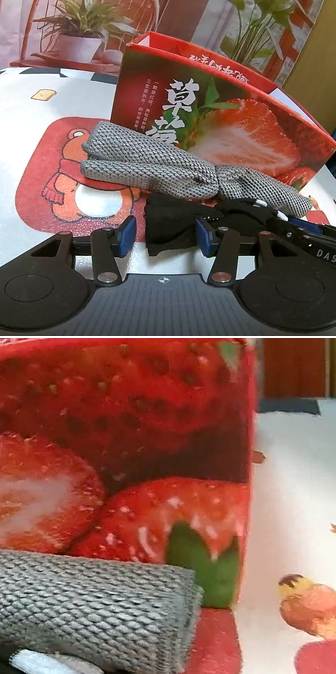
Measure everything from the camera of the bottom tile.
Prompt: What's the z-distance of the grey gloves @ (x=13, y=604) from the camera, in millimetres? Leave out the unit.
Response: 153

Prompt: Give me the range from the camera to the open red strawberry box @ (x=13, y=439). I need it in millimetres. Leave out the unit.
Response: 159

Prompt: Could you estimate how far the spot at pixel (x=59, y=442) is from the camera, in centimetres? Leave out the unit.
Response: 16.0

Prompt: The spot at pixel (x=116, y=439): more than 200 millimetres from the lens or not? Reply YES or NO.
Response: NO.

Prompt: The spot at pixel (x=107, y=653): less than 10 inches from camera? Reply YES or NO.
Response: YES.

